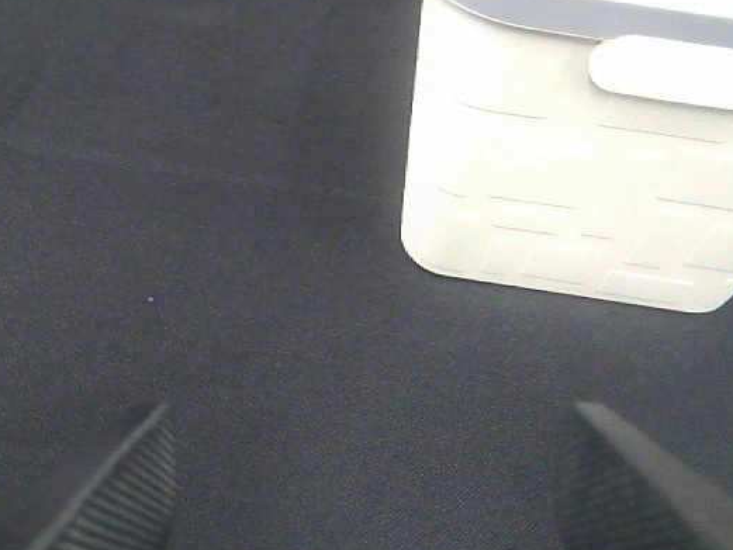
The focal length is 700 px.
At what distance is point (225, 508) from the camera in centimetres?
34.9

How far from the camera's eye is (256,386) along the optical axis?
393 mm

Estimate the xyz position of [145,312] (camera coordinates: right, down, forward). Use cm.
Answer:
(-13.0, 2.2, 41.6)

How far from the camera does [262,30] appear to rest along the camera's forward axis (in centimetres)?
60.7

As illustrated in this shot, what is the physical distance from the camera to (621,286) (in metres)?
0.43

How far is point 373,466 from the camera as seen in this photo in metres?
0.37

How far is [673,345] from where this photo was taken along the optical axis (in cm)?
43.4

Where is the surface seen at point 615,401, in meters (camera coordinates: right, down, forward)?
(0.143, 0.073, 0.406)

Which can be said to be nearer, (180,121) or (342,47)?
(180,121)

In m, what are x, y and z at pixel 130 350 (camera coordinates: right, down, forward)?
(-0.133, 0.043, 0.399)

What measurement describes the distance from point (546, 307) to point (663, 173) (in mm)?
127

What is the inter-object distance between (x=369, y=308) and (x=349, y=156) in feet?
0.45

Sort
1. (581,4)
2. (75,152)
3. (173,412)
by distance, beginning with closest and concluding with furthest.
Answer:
(581,4)
(173,412)
(75,152)

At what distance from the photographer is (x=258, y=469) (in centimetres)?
36.3

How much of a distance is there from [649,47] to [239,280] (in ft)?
0.86

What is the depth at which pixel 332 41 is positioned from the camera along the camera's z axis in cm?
60.8

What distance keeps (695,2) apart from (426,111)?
0.13m

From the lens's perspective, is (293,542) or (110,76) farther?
(110,76)

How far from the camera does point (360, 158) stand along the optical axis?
0.52 metres

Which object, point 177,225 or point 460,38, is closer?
point 460,38

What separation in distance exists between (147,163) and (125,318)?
0.13 m

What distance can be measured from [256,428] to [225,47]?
1.144 ft

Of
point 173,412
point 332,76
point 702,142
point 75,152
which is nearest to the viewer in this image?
point 702,142
